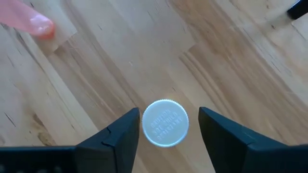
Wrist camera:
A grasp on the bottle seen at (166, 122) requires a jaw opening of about 0.026m.
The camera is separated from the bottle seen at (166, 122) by 0.086m.
